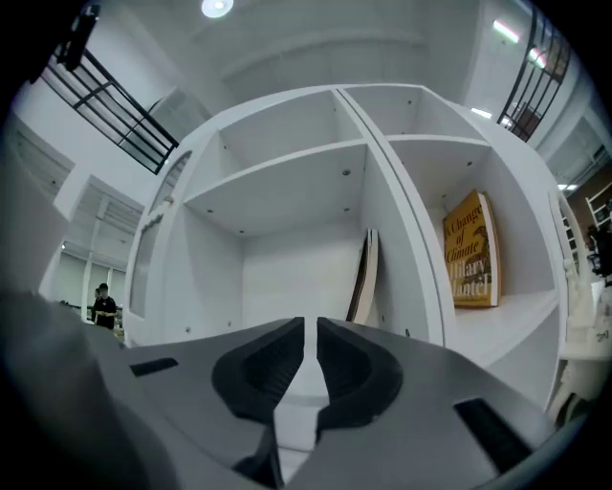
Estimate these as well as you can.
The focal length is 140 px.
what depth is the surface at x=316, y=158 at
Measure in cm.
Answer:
About 21.7 centimetres.
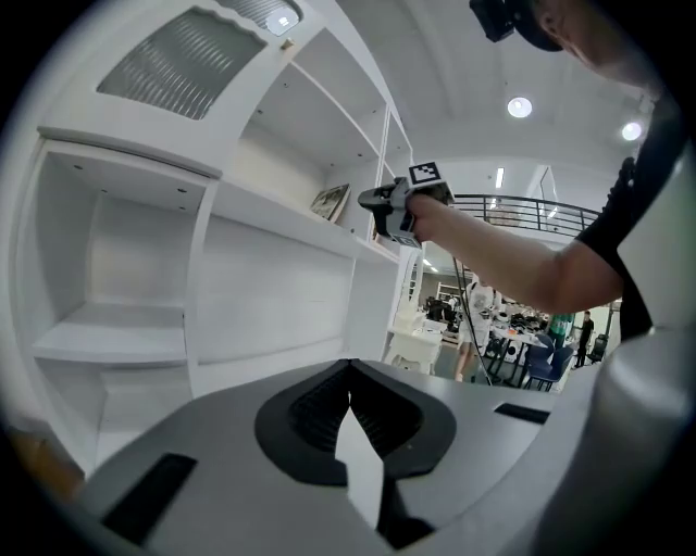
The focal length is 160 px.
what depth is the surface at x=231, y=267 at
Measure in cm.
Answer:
About 41.3 centimetres.
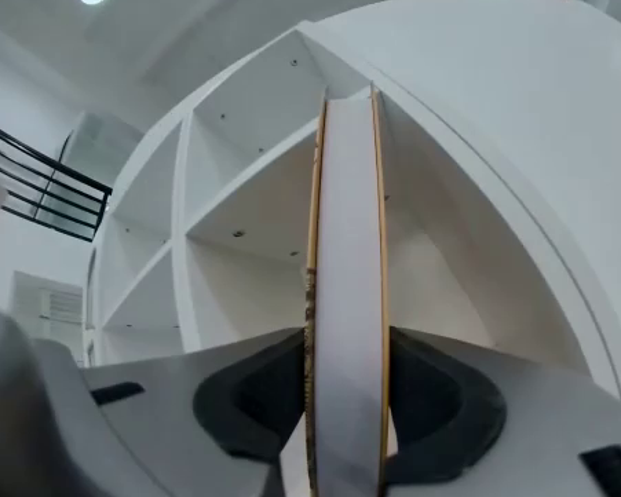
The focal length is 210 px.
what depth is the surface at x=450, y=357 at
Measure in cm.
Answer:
About 5.9 centimetres.
